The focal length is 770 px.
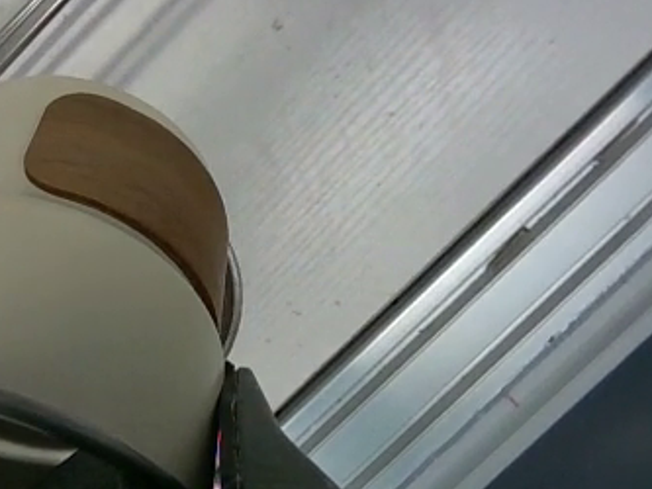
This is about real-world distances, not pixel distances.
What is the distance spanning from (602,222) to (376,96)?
11.2 cm

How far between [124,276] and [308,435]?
23.0 centimetres

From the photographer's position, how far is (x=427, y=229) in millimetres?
326

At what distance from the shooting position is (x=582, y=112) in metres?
0.33

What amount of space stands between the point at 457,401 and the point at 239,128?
5.96 inches

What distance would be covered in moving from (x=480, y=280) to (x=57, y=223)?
246 millimetres

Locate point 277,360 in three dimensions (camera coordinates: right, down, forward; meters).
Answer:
(-0.021, 0.049, 0.322)

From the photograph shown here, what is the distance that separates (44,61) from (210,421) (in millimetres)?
210

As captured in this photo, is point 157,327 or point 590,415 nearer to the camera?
point 157,327

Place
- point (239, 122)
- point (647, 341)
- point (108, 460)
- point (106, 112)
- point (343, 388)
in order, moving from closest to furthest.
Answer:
point (108, 460), point (106, 112), point (239, 122), point (343, 388), point (647, 341)

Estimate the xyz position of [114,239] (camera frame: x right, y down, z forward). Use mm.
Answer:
(-33, -1, 116)

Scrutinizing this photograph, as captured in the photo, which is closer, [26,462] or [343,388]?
[26,462]

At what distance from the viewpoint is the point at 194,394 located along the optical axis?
0.12m

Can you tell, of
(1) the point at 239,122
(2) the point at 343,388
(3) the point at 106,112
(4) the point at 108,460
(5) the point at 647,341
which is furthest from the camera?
(5) the point at 647,341

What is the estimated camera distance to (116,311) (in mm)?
107

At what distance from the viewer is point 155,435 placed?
0.329ft

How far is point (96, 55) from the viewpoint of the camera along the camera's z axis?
286mm

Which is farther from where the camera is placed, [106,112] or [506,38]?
[506,38]

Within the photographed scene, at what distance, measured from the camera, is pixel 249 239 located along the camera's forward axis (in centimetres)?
31.1

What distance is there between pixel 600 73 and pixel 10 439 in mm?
277

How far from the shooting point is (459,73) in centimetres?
31.9

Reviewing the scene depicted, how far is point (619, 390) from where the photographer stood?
35.5cm

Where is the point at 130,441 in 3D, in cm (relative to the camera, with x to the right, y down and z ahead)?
(-2.5, 2.5, 9.6)
